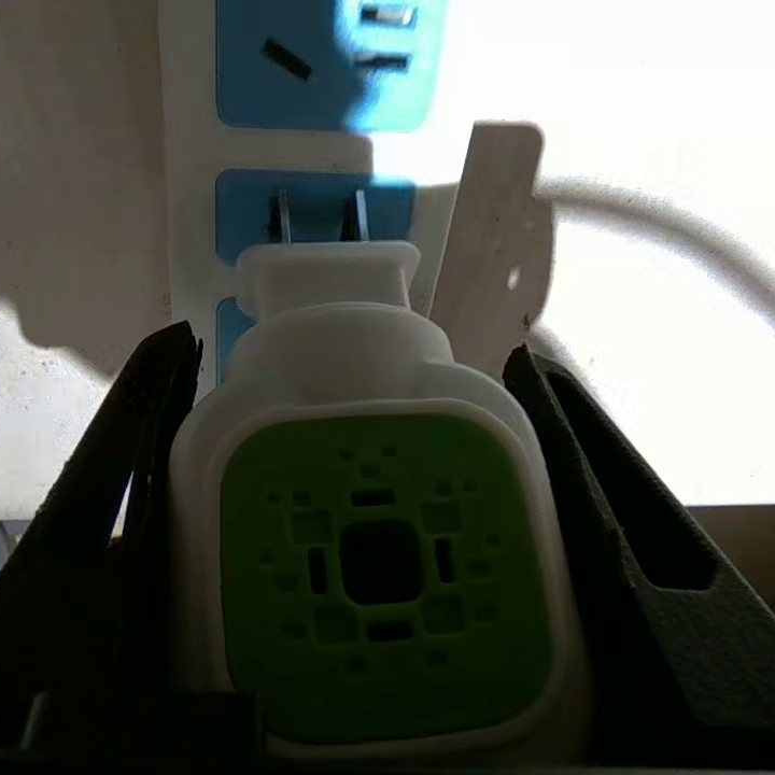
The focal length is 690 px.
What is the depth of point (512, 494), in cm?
7.8
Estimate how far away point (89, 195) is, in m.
0.140
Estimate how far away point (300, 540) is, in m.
0.076
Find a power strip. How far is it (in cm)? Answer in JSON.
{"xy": [306, 122], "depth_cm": 12.2}
